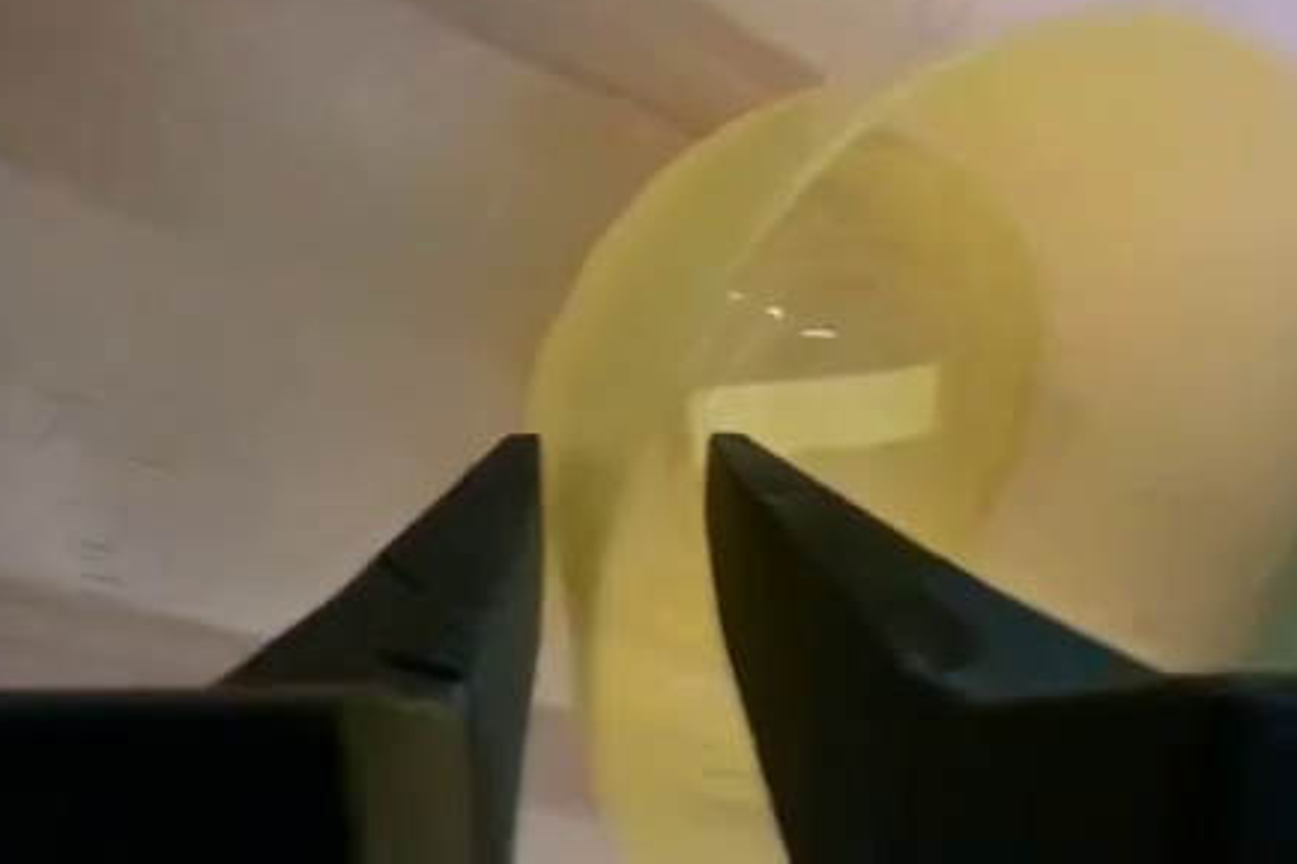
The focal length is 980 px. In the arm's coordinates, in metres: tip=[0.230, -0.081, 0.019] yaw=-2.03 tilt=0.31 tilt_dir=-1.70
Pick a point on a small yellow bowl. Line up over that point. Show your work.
Small yellow bowl: at (1038, 297)
Going straight down, the gripper lands at: (567, 407)
Offset right in the image ≈ 0.084 m
Offset up in the image ≈ 0.009 m
Image right, in the arm's axes = (cos(yaw), sin(yaw)) = (cos(-2.03), sin(-2.03)) = (-0.443, -0.896)
Image up, in the arm's axes = (-sin(yaw), cos(yaw)) = (0.896, -0.443)
Move = offset right · image right + offset up · image up = 0.084 · (-0.443, -0.896) + 0.009 · (0.896, -0.443) = (-0.029, -0.079) m
Goal = tip + move = (0.230, -0.081) + (-0.029, -0.079) = (0.201, -0.160) m
Length of the move = √((-0.029)² + (-0.079)²) = 0.084 m
Lined up before the move (within 0.02 m)? 0.084 ≥ 0.02, so no
